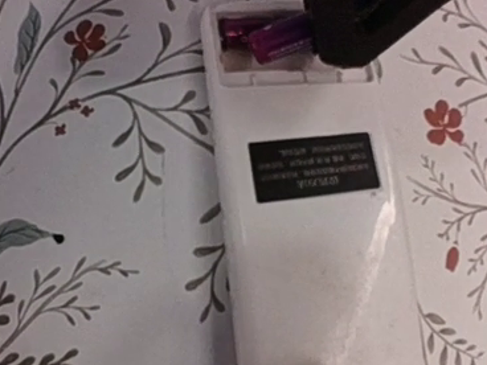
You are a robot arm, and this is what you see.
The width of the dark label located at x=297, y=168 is 16 millimetres.
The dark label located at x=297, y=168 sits 122 millimetres from the camera.
